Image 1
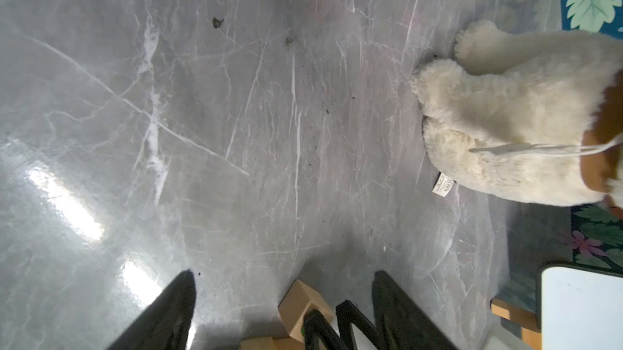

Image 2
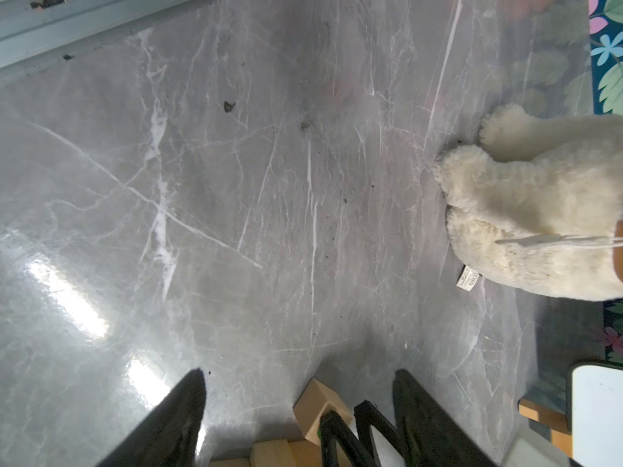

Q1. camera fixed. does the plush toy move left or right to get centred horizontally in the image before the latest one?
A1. left

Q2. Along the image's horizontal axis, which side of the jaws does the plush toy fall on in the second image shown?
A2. right

